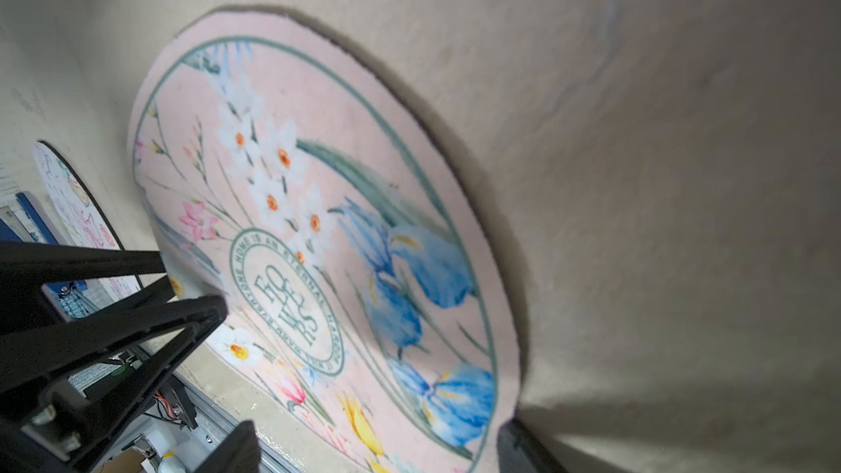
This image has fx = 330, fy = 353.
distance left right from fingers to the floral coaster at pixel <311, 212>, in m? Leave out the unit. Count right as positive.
-0.021
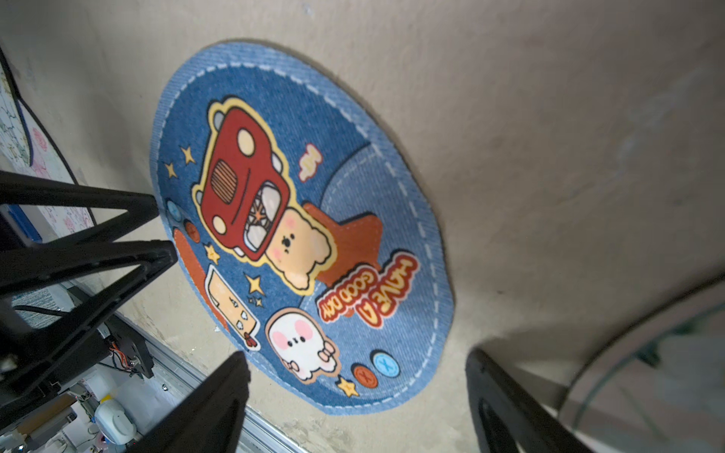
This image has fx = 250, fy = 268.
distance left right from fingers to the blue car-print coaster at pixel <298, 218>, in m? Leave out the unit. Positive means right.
-0.026
